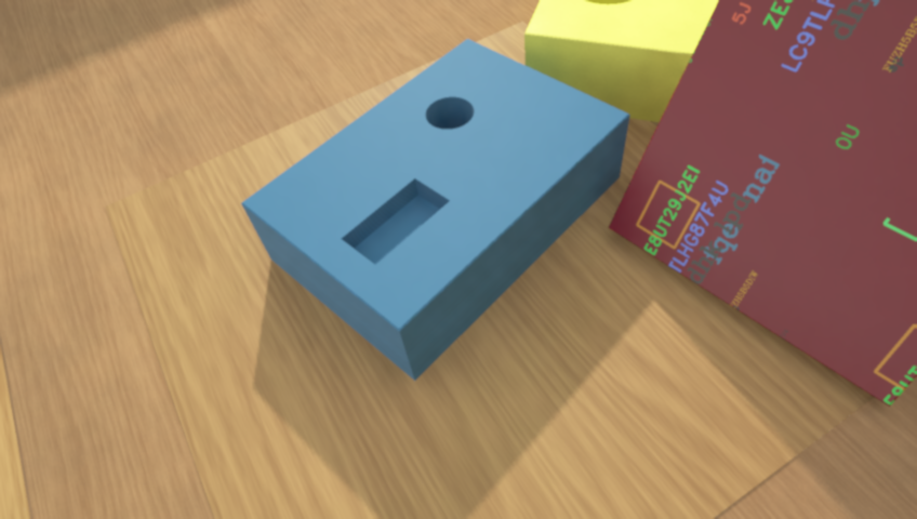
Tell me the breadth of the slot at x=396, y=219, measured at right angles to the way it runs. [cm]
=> 1.9 centimetres
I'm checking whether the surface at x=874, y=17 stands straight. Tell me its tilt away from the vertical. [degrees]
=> 31 degrees
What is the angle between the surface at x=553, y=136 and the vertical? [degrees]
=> 90 degrees
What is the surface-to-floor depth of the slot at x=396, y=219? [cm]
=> 0.9 centimetres
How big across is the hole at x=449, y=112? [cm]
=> 2.1 centimetres
